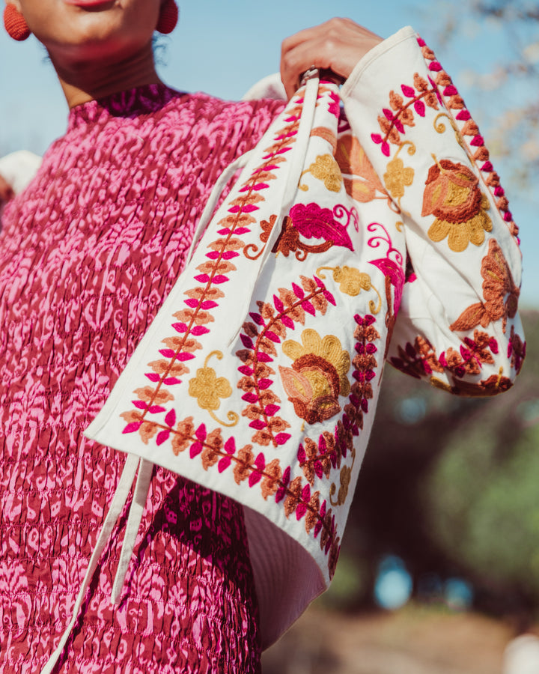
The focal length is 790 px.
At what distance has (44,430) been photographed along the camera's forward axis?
3.38ft

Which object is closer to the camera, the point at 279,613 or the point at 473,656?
the point at 279,613

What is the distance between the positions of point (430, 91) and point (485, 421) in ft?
28.2

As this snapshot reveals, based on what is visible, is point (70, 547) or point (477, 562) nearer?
point (70, 547)

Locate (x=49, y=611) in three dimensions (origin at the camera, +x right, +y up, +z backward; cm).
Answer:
(-26, -33, -95)

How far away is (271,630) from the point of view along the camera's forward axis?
1122 mm

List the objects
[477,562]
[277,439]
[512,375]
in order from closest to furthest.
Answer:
[277,439] < [512,375] < [477,562]

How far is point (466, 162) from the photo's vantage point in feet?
3.44

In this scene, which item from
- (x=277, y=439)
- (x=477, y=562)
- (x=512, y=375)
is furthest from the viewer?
(x=477, y=562)

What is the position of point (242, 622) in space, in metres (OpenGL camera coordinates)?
(-0.03, -0.36, -0.99)

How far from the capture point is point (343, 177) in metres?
1.11

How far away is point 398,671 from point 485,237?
9160 mm

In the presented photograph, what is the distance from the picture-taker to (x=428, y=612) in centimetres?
979

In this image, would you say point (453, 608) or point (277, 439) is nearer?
point (277, 439)

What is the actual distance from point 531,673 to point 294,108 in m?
4.97

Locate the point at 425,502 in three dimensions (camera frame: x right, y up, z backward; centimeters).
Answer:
(184, -194, -932)

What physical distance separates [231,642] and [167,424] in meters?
0.31

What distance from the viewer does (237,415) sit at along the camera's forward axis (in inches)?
34.4

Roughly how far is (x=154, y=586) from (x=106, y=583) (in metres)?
0.06

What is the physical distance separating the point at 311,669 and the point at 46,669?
8780mm

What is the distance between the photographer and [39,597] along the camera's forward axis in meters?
0.96

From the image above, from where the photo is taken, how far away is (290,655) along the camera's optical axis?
8.78 meters

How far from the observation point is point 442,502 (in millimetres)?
9195
